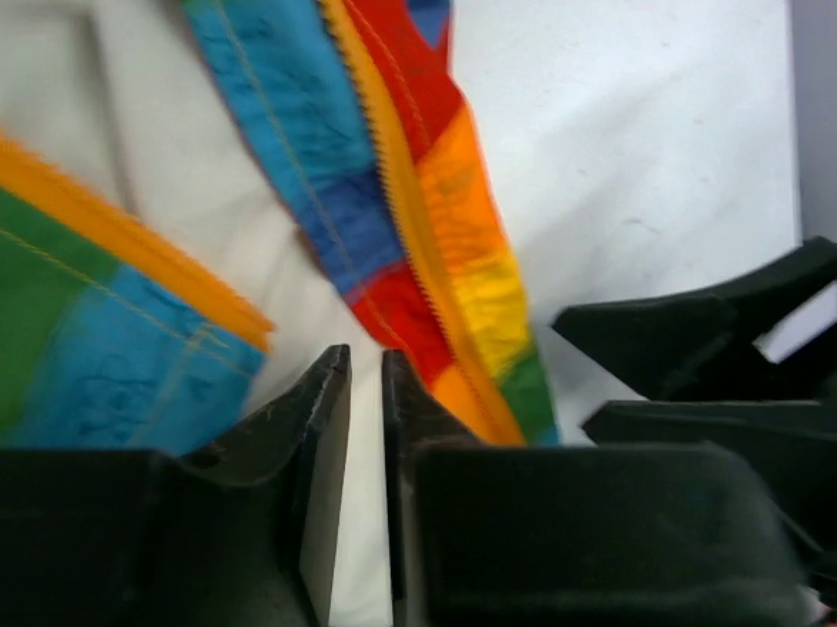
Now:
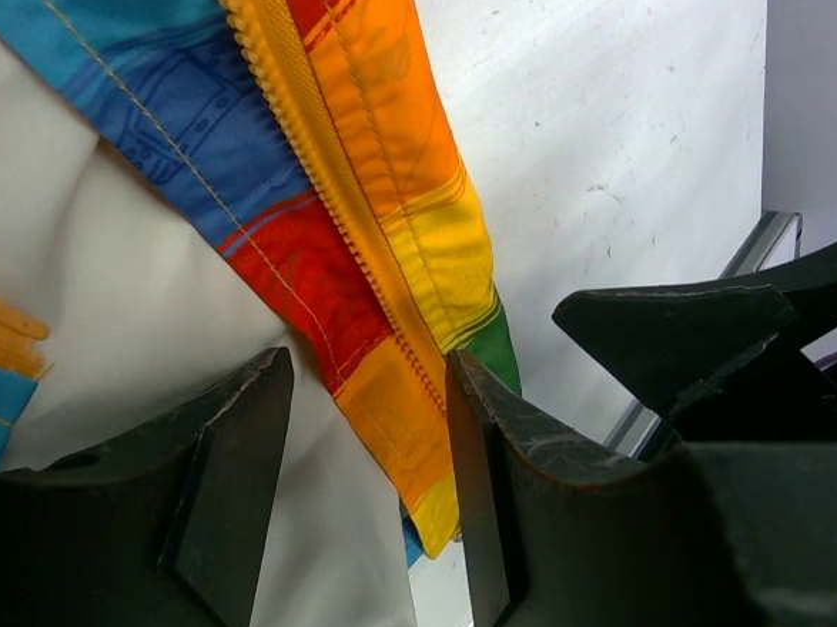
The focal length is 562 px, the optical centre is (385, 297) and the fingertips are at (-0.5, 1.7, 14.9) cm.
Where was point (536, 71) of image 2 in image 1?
[580, 131]
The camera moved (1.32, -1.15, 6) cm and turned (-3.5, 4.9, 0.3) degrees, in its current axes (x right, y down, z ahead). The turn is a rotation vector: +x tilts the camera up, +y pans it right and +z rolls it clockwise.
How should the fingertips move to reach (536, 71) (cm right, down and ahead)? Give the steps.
Match in image 1: (580, 131)
Lens distortion: small
With the camera's turn undone = (580, 131) rotated by (3.5, -4.9, -0.3) degrees = (530, 97)
Parallax in y = 97 - 71 = 26 px
Pixels from centre = 97 - 297 = -200 px
Depth = (focal length × move down - pixels from centre × move ahead) / parallax = (562 × (-1.15) - (-200) × 6) / 26 = (-646.3 - (-1200)) / 26 = 553.7 / 26 = 21.3 cm
Right of the camera = (x - centre x) × depth / focal length = (536 - 385) × 21.3 / 562 = 5.7 cm
Down from the camera = (y - centre y) × depth / focal length = (71 - 297) × 21.3 / 562 = -8.6 cm
Offset = (right, down, depth) - fingertips = (5.7, -8.6, 21.3) - (-0.5, 1.7, 14.9) = (6.2, -10.3, 6.4) cm
Would closing now pinch that exact spot? no
